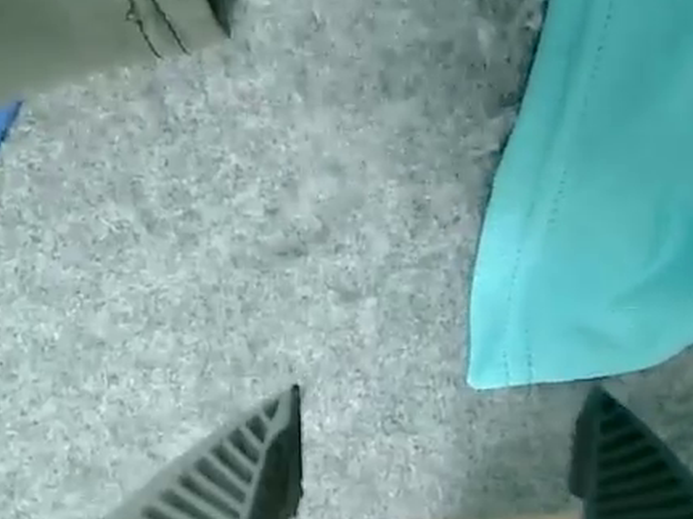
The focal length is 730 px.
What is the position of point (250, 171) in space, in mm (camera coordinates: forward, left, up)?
(187, 25, 22)

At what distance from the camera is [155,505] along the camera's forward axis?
0.317 feet

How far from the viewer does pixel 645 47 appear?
0.558 ft

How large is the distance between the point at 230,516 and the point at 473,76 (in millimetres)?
124

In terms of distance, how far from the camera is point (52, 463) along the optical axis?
20.1cm

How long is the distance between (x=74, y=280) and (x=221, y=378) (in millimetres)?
46

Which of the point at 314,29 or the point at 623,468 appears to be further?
the point at 314,29

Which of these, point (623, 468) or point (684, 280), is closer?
point (623, 468)

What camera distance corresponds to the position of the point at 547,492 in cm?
20.7

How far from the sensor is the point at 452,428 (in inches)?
7.88

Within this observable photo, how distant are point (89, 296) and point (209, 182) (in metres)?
0.045

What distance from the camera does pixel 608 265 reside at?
0.183 m

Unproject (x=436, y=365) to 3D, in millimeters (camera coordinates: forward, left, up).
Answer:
(197, -24, -29)

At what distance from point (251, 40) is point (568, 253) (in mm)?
93

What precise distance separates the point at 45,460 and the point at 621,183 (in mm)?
169

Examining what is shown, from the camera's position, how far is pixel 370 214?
189mm

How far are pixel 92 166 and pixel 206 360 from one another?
0.189 ft

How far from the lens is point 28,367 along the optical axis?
19.7 centimetres

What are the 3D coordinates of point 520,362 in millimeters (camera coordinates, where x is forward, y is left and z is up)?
(188, -45, -27)

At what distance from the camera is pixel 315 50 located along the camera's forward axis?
0.177 m
